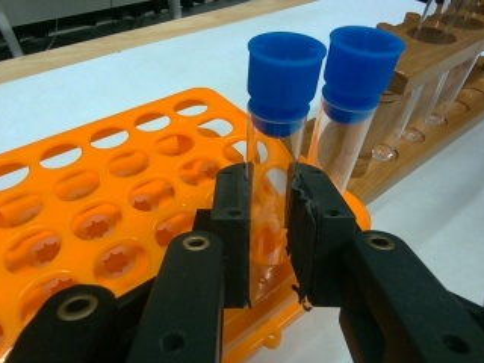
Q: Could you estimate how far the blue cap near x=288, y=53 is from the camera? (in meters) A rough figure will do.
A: 0.06 meters
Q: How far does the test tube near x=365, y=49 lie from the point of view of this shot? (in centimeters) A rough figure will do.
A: 7 centimeters
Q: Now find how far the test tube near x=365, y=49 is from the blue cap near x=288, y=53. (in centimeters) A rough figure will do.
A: 2 centimeters
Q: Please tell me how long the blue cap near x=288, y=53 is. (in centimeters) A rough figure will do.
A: 2 centimeters
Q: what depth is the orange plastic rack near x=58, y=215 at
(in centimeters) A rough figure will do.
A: 12 centimeters
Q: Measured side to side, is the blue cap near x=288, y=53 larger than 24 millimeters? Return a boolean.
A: false
